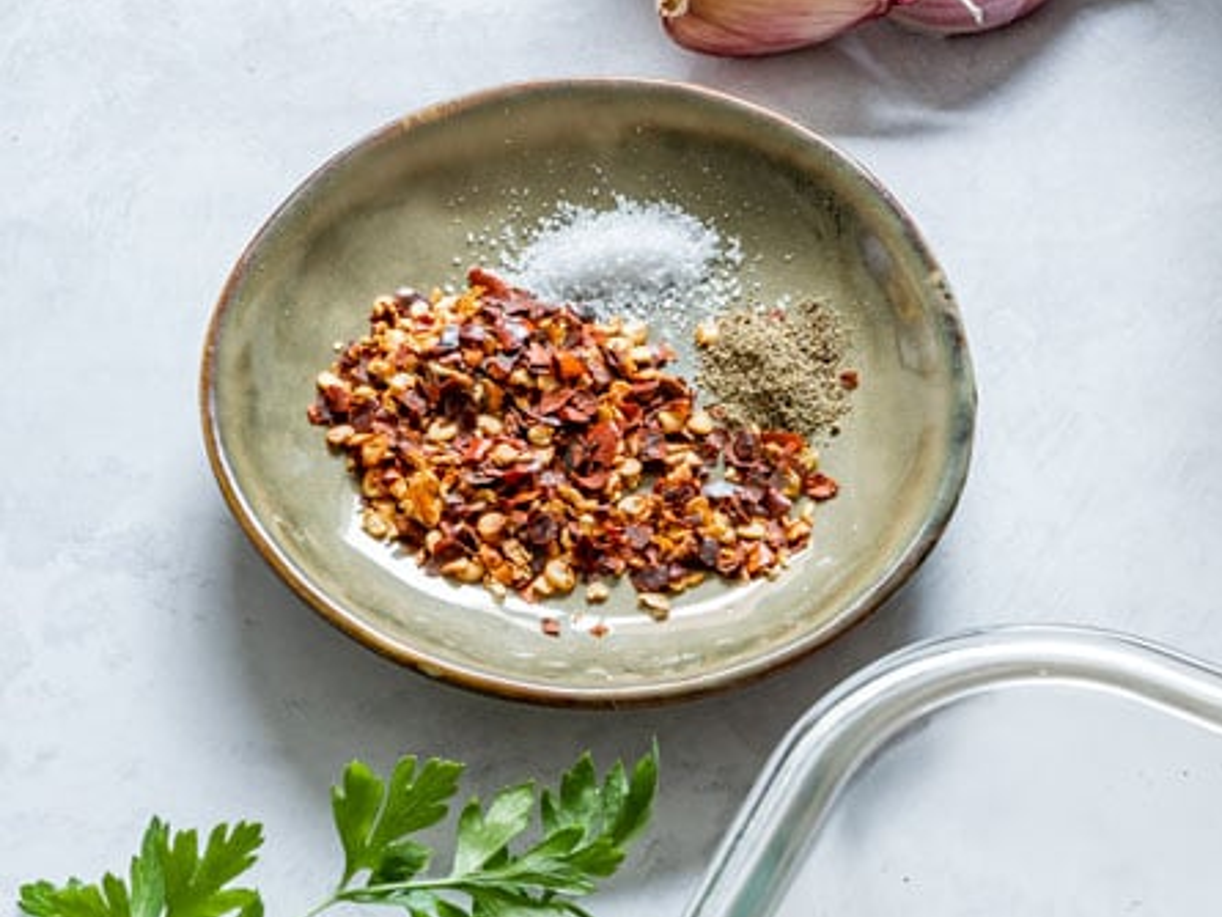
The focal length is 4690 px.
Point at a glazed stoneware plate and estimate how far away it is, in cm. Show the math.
Pixel: (492, 218)
Opposite edges: (210, 361), (973, 380)
Span in pixels = sqrt((973 - 210)**2 + (380 - 361)**2) = 763 px
Physical span ~ 11.6 cm
Depth = focal length * physical span / span in pixels = 4690 * 11.6 / 763 = 71.3 cm
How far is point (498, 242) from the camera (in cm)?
72.6
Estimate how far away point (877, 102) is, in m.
0.747
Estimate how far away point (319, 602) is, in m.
0.681
